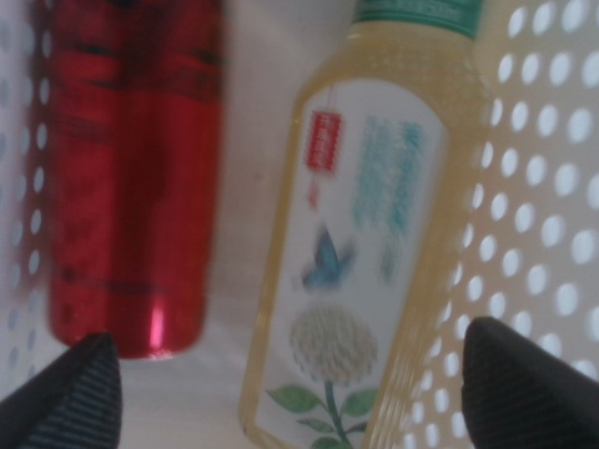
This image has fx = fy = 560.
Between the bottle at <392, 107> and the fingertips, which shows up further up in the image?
The bottle at <392, 107>
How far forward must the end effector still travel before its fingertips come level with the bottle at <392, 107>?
7.3 cm
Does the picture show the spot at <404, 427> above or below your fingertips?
Below
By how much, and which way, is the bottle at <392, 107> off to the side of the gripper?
Right by 3.1 cm
